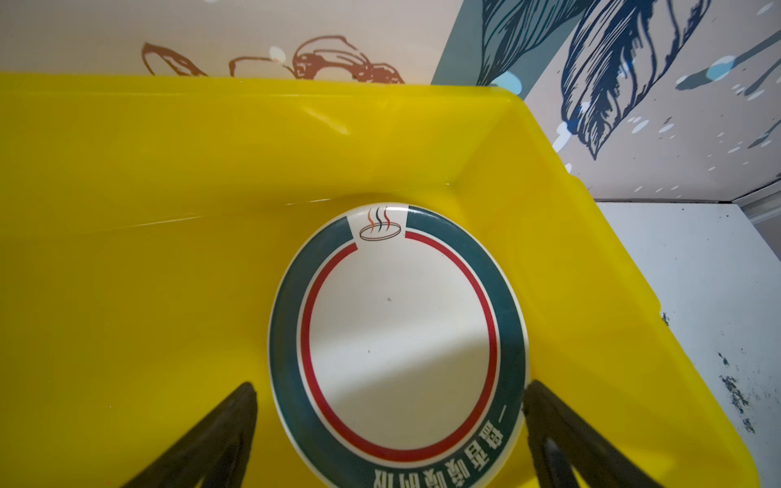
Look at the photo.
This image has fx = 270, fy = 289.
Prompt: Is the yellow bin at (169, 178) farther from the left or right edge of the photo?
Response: Right.

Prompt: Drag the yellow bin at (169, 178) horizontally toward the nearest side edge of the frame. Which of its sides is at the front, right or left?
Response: Left.

